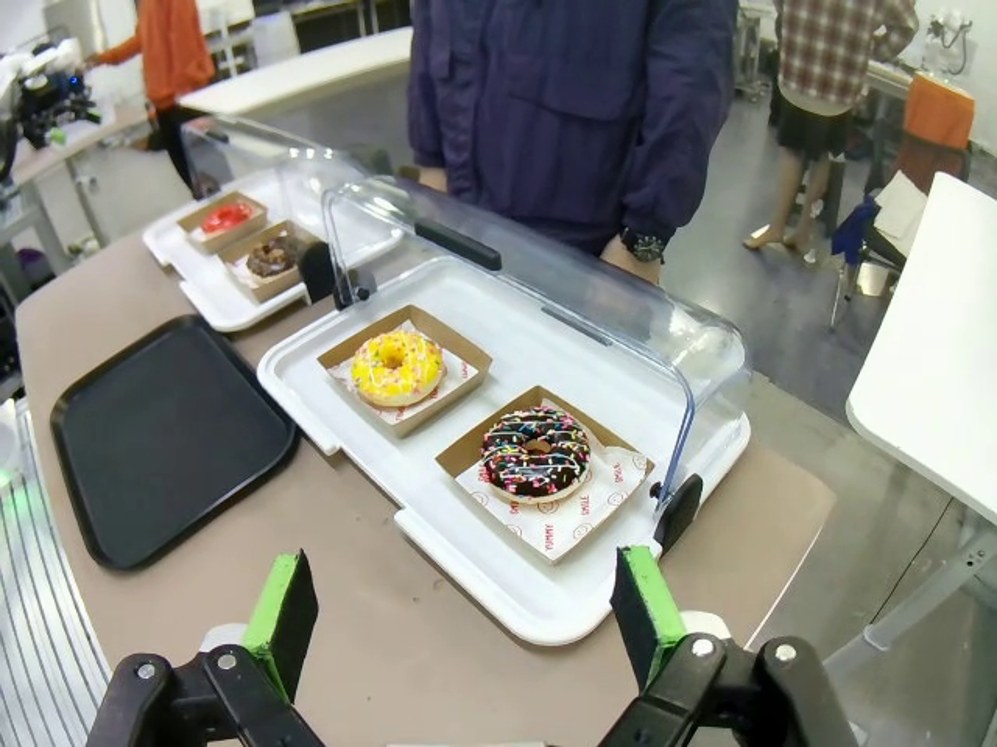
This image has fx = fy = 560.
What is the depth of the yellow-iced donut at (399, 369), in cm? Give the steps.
Actual size ~ 9.4 cm
Edge pixels: (352, 378), (442, 360)
Size in pixels = sqrt((442 - 352)**2 + (378 - 360)**2) = 92 px
Depth = focal length * actual size / size in pixels = 560 * 9.4 / 92 = 57.2 cm
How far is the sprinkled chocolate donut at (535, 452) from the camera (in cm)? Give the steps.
Actual size ~ 9.1 cm
Edge pixels: (482, 453), (589, 453)
Size in pixels = 589 - 482 = 107 px
Depth = focal length * actual size / size in pixels = 560 * 9.1 / 107 = 47.6 cm
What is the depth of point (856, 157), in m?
3.103
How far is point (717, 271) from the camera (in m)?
2.308
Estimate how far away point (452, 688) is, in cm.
36.8
